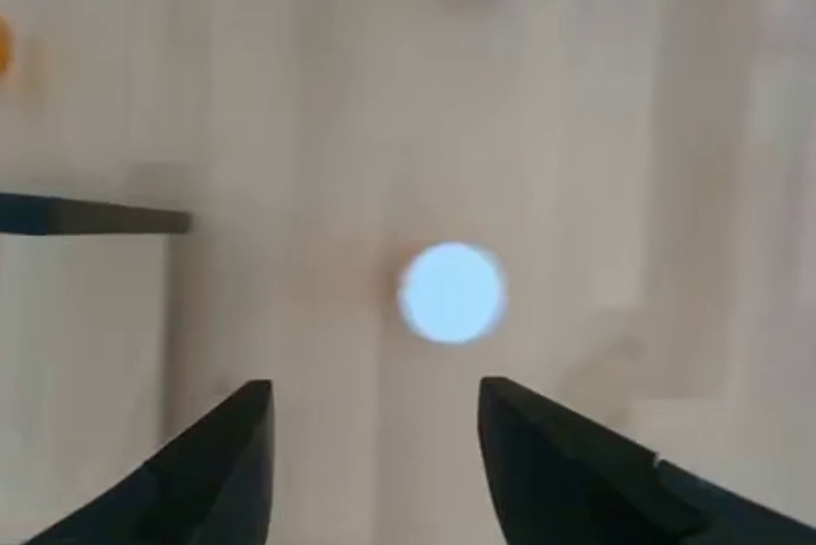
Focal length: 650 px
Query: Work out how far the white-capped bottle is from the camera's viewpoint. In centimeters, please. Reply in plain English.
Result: Depth: 29 centimetres.
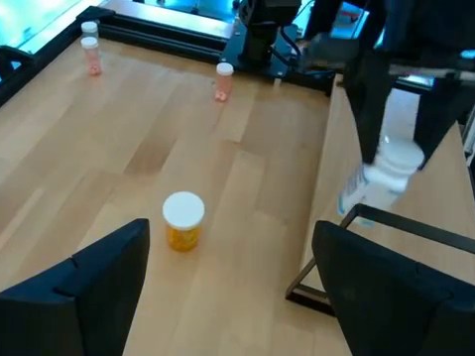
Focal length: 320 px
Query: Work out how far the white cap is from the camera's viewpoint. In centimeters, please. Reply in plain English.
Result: Depth: 33 centimetres.
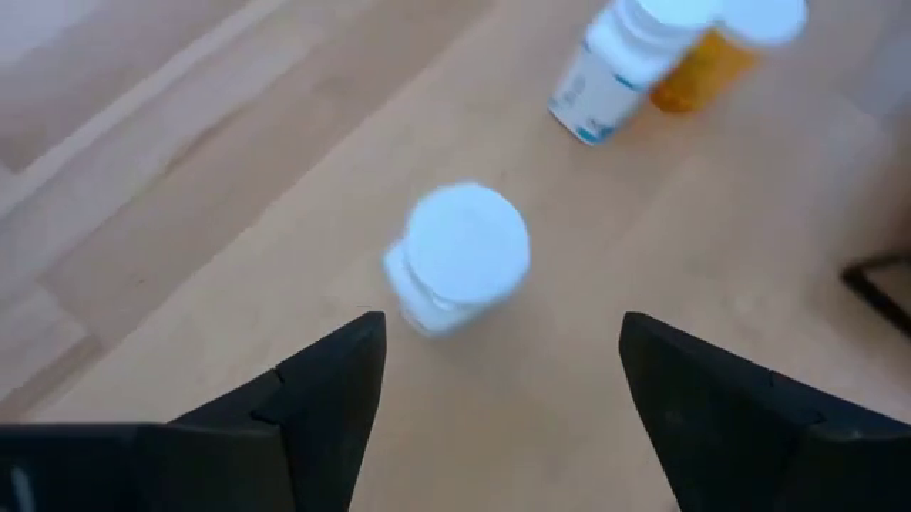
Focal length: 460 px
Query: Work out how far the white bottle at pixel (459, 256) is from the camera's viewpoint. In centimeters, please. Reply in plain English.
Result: Depth: 14 centimetres.
